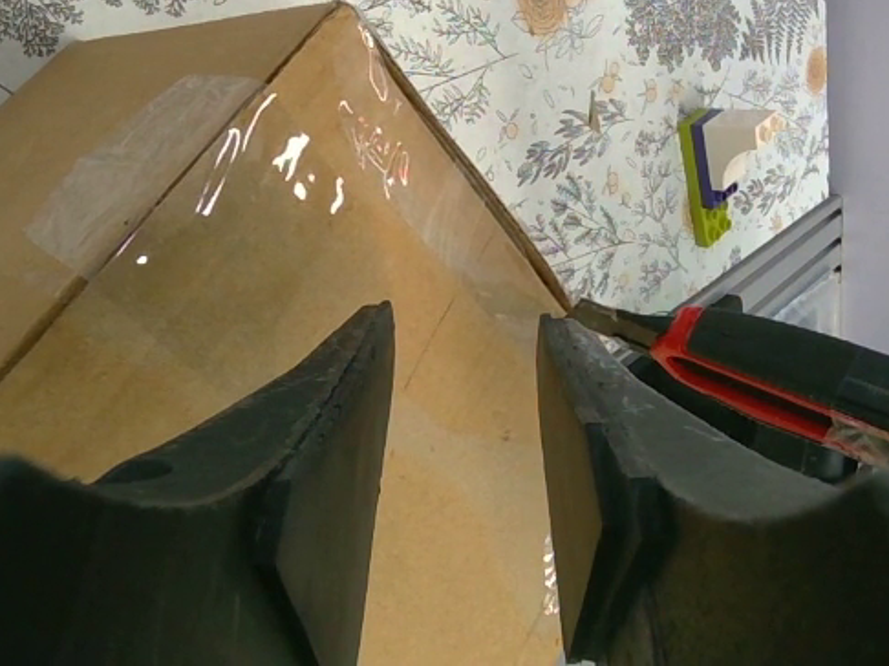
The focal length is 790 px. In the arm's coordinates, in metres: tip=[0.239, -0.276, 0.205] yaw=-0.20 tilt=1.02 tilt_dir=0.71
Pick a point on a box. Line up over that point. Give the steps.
Box: at (214, 189)
Spot straight below the gripper: (95, 233)
Error right in the picture ≈ -0.033 m, ignoring height (the point only appears right of the landing spot because of the viewpoint)
Error up in the picture ≈ 0.027 m
Picture right, in the arm's axes = (cos(yaw), sin(yaw)) = (cos(-0.20), sin(-0.20)) = (0.980, -0.199)
Picture up, in the arm's axes = (-sin(yaw), cos(yaw)) = (0.199, 0.980)
Move = error right × picture right + error up × picture up = -0.033 × (0.980, -0.199) + 0.027 × (0.199, 0.980) = (-0.027, 0.033) m
Goal = tip + move = (0.239, -0.276) + (-0.027, 0.033) = (0.212, -0.243) m
Length of the move = √((-0.027)² + 0.033²) = 0.043 m
Lined up to begin with (within 0.02 m)? 0.043 ≥ 0.02, so no
